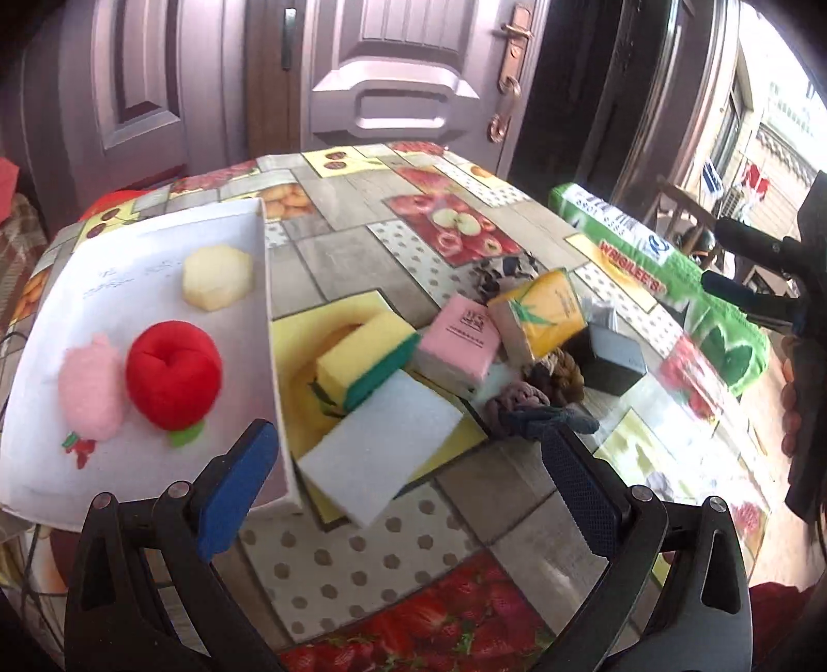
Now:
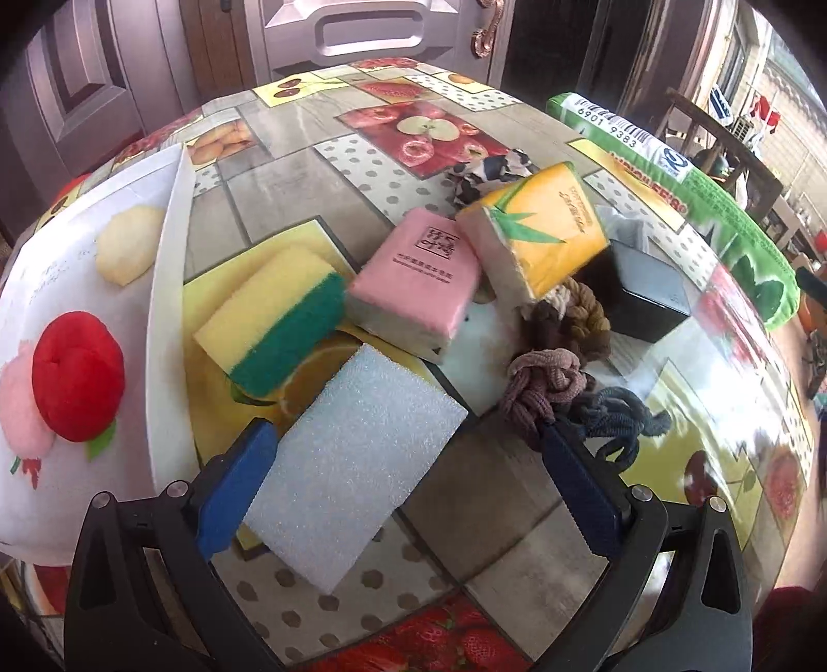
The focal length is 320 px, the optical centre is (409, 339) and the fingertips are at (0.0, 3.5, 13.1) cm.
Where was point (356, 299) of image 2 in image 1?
[422, 352]
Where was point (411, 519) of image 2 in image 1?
[452, 499]
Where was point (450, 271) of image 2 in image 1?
[482, 340]
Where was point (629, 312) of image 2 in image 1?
[600, 373]
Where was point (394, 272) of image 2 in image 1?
[446, 337]
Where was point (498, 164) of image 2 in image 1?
[512, 263]
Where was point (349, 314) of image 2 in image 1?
[412, 362]
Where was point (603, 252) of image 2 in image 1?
[581, 330]
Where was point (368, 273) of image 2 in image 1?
[429, 336]
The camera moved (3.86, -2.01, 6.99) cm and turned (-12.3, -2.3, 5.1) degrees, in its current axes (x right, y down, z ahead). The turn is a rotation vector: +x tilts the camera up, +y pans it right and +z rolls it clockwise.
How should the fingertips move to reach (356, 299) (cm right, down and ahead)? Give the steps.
Same point in image 1: (422, 352)
Lens distortion: small
With the camera's turn undone = (422, 352) rotated by (12.3, 2.3, -5.1) degrees = (433, 281)
Shift in x = 433 − 356 = 77 px
Pixels from centre = 433 − 409 = 24 px
Depth = (focal length × move right − pixels from centre × move ahead) / shift = (320 × 3.86 − 24 × 6.99) / 77 = (1235.2 − 167.76) / 77 = 1067.44 / 77 = 13.9 cm
Right of the camera = (x − centre x) × depth / focal length = (356 − 409) × 13.9 / 320 = -2.3 cm
Down from the camera = (y − centre y) × depth / focal length = (299 − 339) × 13.9 / 320 = -1.7 cm
Offset = (right, down, depth) − fingertips = (-2.3, -1.7, 13.9) − (0.0, 3.5, 13.1) = (-2.3, -5.2, 0.8) cm
Would closing now pinch that exact spot? no
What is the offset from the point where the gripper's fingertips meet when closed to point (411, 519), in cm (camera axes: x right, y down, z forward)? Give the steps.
Same point in image 1: (452, 499)
Lens distortion: significant, but it mostly cancels in the depth
With the camera's turn undone = (452, 499) rotated by (12.3, 2.3, -5.1) degrees = (472, 417)
Shift in y = 417 − 519 = -102 px
Pixels from centre = 417 − 339 = 78 px
Depth = (focal length × move down − pixels from centre × move ahead) / shift = (320 × (-2.01) − 78 × 6.99) / (-102) = (-643.2 − 545.22) / (-102) = -1188.42 / (-102) = 11.7 cm
Right of the camera ≈ 0.1 cm
Down from the camera ≈ 7.5 cm
Offset = (right, down, depth) − fingertips = (0.1, 7.5, 11.7) − (0.0, 3.5, 13.1) = (0.1, 4.0, -1.4) cm
Would closing now pinch that exact spot? no
